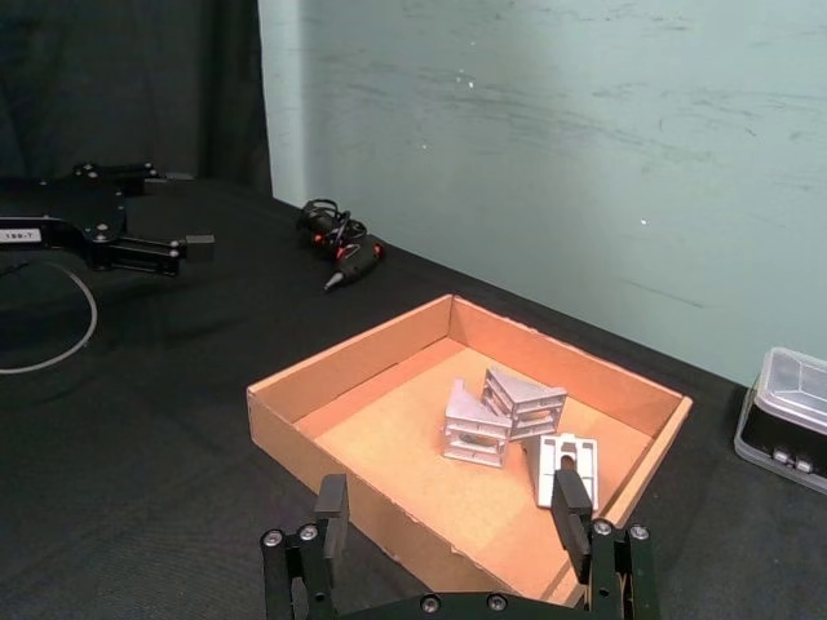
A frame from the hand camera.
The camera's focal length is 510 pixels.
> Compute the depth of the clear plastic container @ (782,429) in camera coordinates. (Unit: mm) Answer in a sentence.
In this image, the depth of the clear plastic container @ (782,429) is roughly 321mm.
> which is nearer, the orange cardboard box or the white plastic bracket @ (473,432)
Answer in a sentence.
When the orange cardboard box and the white plastic bracket @ (473,432) are compared by distance to the camera, the closer is the white plastic bracket.
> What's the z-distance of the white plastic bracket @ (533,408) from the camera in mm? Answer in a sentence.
The white plastic bracket @ (533,408) lies at roughly 323mm from the camera.
